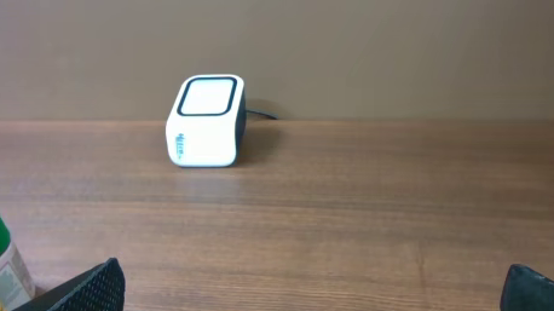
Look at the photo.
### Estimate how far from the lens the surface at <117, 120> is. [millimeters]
693 millimeters

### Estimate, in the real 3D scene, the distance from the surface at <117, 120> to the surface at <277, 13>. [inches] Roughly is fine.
13 inches

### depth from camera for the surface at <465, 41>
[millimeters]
540 millimeters

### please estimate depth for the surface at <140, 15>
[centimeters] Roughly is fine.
60 centimeters

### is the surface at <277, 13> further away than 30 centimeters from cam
yep

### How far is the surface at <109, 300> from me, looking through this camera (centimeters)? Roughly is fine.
9 centimeters

